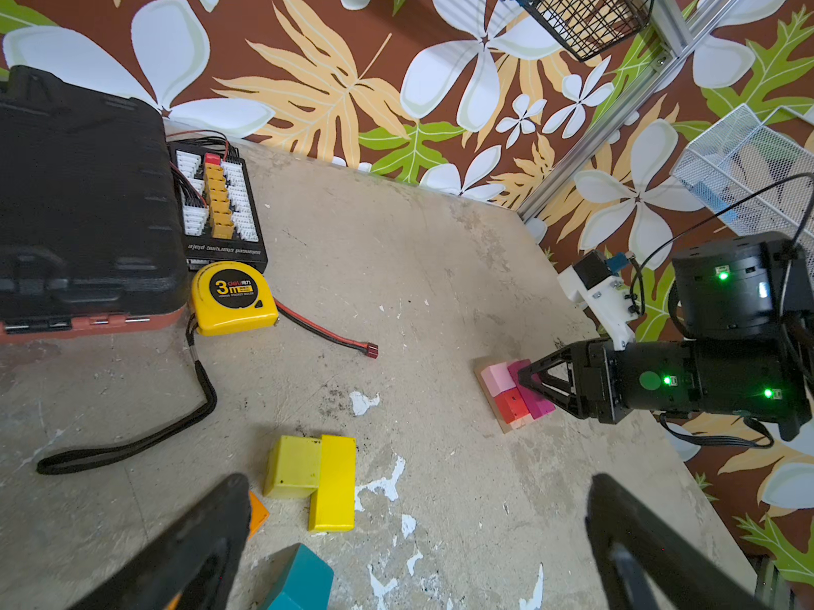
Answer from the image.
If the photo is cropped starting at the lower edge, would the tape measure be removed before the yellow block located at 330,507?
No

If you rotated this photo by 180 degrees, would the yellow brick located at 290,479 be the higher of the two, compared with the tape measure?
Yes

